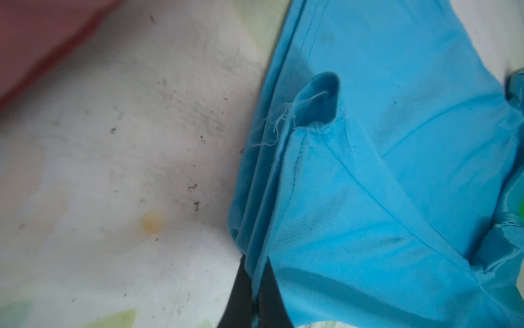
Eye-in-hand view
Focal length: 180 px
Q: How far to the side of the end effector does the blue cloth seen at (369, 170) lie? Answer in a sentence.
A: The left/right displacement of the blue cloth seen at (369, 170) relative to the tool tip is 3.4 inches right.
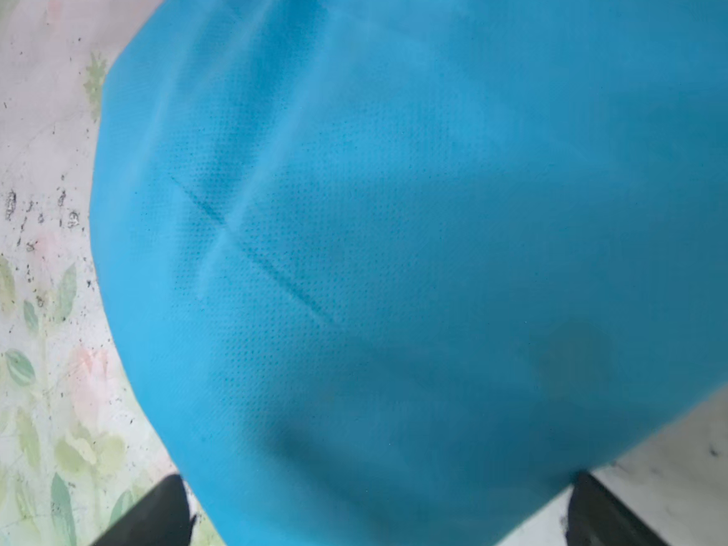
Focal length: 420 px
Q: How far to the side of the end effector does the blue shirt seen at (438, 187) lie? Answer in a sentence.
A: The left/right displacement of the blue shirt seen at (438, 187) relative to the tool tip is 0.7 inches right.
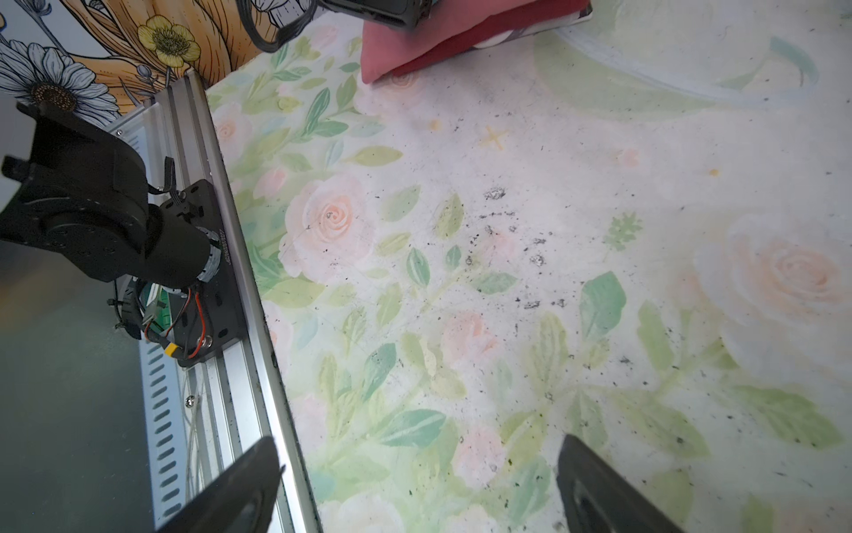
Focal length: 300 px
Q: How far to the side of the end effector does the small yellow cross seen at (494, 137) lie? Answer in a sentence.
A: The left/right displacement of the small yellow cross seen at (494, 137) relative to the tool tip is 3.1 inches right.
